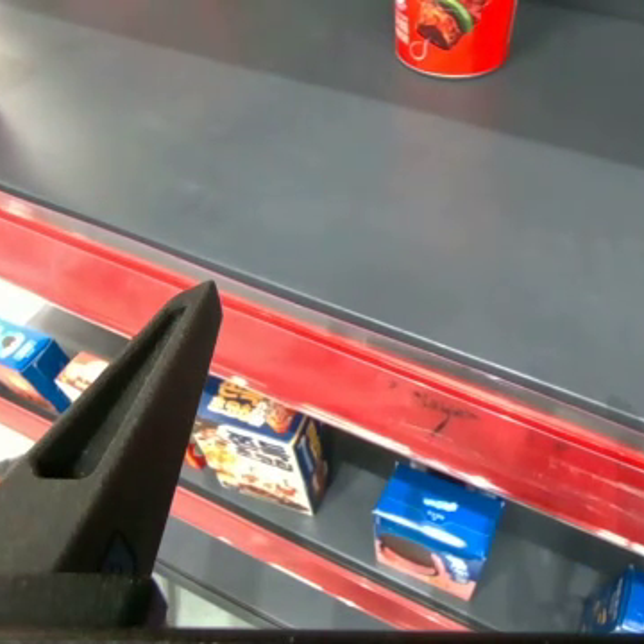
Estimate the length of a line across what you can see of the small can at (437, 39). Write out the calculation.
Actual size ≈ 6.0 cm
Edge pixels: (396, 39), (508, 39)
Apparent size = 508 - 396 = 112 px
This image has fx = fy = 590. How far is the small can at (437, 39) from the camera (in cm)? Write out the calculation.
Depth = focal length · actual size / apparent size = 590 · 6.0 / 112 = 31.6 cm
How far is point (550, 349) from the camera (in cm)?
20.9
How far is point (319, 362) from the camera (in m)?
0.222
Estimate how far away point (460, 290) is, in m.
0.224
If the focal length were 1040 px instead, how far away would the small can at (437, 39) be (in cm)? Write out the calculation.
Depth = focal length · actual size / apparent size = 1040 · 6.0 / 112 = 55.7 cm
